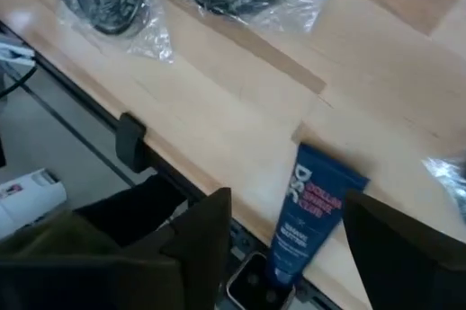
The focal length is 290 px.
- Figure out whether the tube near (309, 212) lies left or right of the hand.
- Right.
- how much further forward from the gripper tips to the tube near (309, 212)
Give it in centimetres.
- 6.0 cm.
